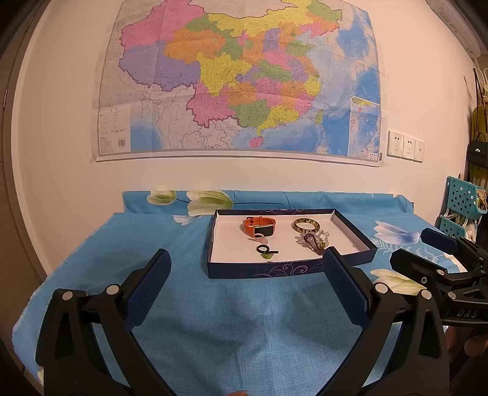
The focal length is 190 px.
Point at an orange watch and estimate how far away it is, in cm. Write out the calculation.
Position in the image: (263, 226)
Endpoints: (243, 227), (275, 226)
Apparent size = √((275 - 243)² + (227 - 226)²) = 32 px
Actual size ≈ 6.3 cm
Distance = focal length · actual size / apparent size = 190 · 6.3 / 32 = 37.4 cm
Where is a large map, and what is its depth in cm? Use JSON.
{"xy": [265, 76], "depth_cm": 40.8}
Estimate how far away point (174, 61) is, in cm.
38.1
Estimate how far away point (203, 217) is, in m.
0.430
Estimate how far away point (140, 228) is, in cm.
36.5
